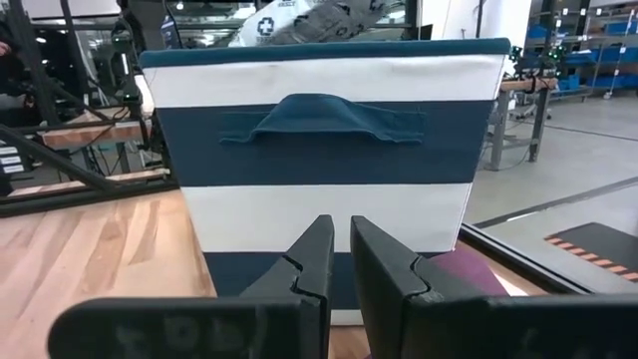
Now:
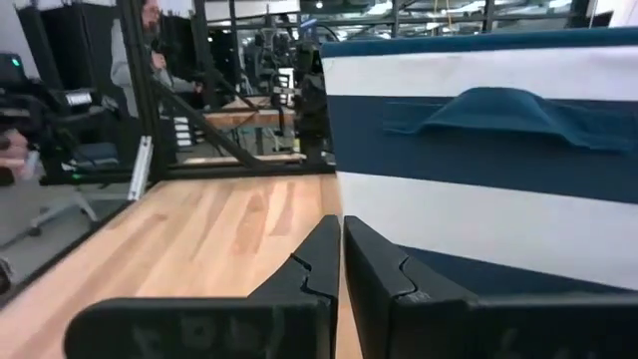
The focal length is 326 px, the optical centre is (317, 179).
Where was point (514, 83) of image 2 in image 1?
[328, 89]
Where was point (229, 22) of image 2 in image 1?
[64, 21]
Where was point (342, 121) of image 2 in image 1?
[177, 134]
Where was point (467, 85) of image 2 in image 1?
[285, 92]
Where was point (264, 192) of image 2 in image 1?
[122, 217]
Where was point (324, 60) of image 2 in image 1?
[145, 71]
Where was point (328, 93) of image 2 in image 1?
[157, 105]
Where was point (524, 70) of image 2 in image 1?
[334, 77]
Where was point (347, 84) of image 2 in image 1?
[175, 95]
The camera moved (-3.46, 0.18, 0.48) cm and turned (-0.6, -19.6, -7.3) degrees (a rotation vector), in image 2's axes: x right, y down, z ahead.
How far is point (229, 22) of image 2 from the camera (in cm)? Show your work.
Match in image 1: (64, 21)
Lens distortion: small
With the camera's turn undone = (64, 21) rotated by (0.6, 19.6, 7.3) degrees = (226, 23)
Shift in x = 226 - 229 = -3 px, too small to triangulate
Depth: about 329.1 cm
